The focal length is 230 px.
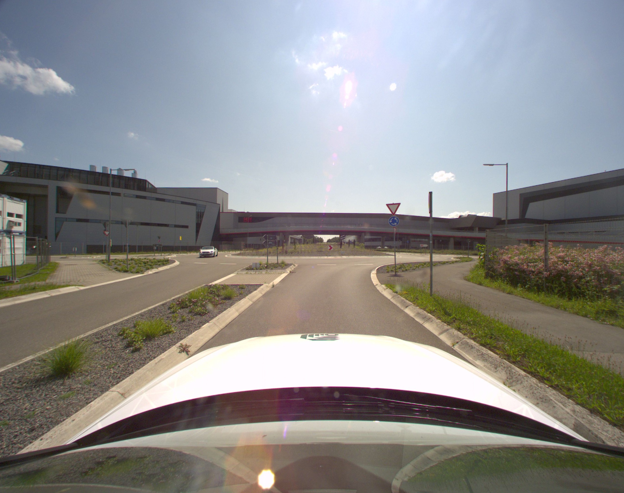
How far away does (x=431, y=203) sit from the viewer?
20.9 ft

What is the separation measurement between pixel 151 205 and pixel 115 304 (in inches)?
2370

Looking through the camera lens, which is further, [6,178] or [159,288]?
[6,178]

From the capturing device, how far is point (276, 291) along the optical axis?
25.1 feet

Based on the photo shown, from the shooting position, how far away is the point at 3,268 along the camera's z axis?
17.3 meters

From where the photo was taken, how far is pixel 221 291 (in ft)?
22.8

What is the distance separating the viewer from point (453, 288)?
8015mm

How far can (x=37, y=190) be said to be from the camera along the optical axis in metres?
47.2

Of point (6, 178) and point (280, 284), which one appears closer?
point (280, 284)

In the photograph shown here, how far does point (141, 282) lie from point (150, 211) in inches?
2203

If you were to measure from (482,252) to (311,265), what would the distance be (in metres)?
10.3

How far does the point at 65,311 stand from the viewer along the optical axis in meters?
5.68

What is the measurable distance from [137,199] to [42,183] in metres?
14.5

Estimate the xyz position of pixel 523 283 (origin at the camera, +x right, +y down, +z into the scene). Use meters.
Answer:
(6.97, 1.26, 7.85)

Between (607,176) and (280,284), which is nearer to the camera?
(280,284)

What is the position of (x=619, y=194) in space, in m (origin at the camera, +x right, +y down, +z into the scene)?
(95.80, -15.80, 73.69)

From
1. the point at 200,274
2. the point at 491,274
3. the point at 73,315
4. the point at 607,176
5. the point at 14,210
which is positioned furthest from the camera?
the point at 607,176

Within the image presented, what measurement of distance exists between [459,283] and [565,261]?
294 cm

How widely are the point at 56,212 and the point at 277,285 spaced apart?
62.3 metres

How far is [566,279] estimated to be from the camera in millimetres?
6481

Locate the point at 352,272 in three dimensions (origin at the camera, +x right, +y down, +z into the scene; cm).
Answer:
(199, 148, 1289)

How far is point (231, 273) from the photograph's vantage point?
13065 millimetres

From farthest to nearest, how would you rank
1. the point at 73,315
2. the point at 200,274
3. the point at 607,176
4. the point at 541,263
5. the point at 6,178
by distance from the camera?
the point at 607,176 > the point at 6,178 > the point at 200,274 > the point at 541,263 > the point at 73,315
